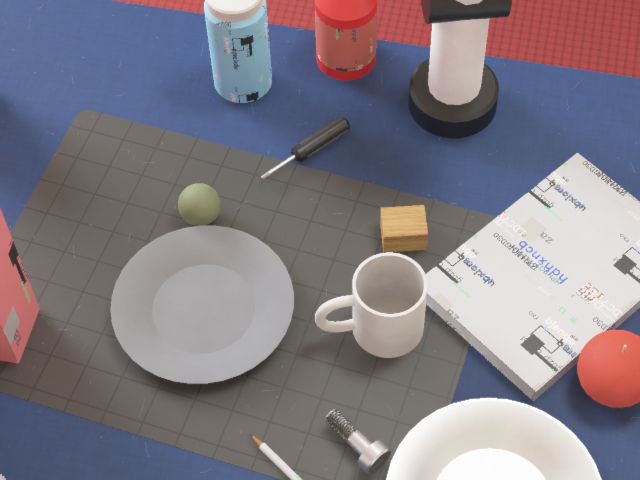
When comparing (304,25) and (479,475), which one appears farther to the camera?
(304,25)

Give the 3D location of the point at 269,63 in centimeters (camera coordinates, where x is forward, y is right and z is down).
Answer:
(139.1, -5.3, -18.7)

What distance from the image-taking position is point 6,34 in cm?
147.6

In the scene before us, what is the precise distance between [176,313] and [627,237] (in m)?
0.445

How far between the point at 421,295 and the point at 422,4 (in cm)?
28.5

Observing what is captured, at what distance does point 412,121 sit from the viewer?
1.396 m

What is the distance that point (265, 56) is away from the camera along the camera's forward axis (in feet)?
4.493

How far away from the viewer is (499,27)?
257.1 centimetres

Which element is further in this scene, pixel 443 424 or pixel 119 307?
pixel 119 307

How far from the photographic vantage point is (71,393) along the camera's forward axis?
4.026 ft

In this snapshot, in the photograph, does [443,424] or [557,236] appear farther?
[557,236]

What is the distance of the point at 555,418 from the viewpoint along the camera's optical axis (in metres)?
1.204

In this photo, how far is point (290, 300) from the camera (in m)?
1.259

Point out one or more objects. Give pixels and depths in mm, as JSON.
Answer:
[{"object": "plate", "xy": [202, 304], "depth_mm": 1272}, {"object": "mug", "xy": [386, 294], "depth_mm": 1270}]

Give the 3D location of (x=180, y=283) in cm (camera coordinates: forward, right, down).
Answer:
(128.6, -13.6, 4.3)

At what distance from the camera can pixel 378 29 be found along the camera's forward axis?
2575 millimetres

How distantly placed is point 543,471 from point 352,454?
0.171 meters

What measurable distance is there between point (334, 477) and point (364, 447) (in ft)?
0.131
